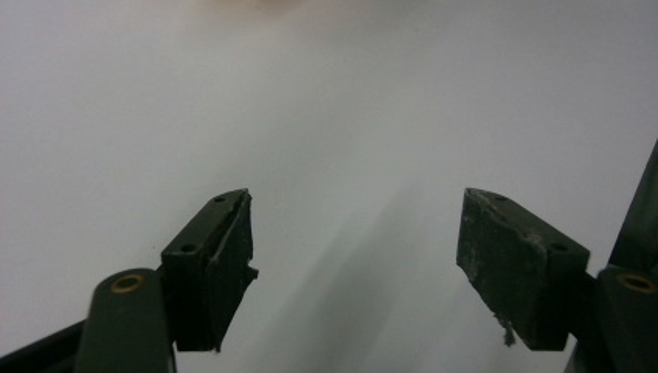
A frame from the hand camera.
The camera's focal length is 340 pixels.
Guess how far pixel (556,81) is from the lens. -> 17.6 cm
how far away is pixel (444,207) from the camera in this shot -> 15.0 cm
does pixel (177,55) sit closer to the lens than pixel (581,314) does -> no
Quick one: depth of pixel (67,188)? -> 17.3 cm
